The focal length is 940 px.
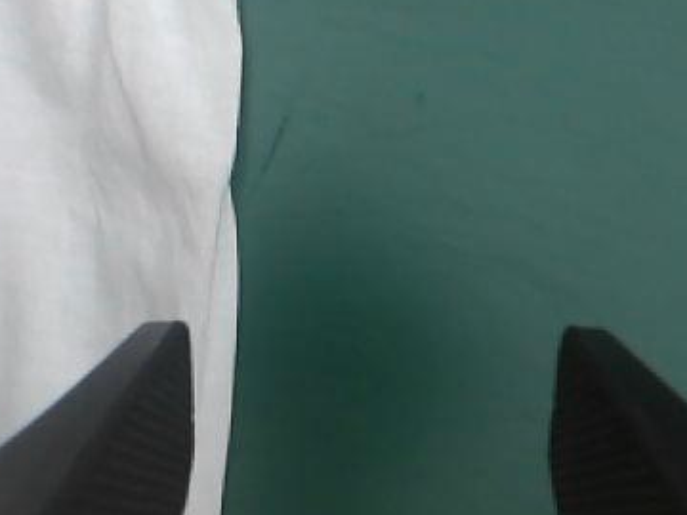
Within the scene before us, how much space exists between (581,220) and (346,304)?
0.07 metres

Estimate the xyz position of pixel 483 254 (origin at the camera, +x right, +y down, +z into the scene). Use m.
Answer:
(0.036, -0.001, 0.245)

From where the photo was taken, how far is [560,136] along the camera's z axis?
24.5 cm

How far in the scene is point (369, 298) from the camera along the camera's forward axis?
0.24m

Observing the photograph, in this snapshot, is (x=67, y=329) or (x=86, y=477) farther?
(x=67, y=329)

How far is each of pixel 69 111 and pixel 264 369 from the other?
81mm

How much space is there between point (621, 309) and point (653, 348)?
1.3 centimetres

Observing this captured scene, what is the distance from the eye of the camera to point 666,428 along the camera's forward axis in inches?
3.73

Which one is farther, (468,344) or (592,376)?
(468,344)

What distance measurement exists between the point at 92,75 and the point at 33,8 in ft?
0.07

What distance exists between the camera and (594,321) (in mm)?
246

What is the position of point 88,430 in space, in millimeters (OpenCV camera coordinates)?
(-24, 16, 93)

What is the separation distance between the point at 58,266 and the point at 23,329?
0.054 feet

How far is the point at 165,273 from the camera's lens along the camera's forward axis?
0.761 ft

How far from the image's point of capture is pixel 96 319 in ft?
0.77

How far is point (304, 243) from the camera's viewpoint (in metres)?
0.24

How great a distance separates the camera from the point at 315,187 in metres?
0.24

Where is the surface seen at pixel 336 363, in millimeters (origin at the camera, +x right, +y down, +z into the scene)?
(-2, 26, 243)

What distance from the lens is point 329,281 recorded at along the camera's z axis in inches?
9.58

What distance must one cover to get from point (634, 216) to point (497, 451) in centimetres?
7.0
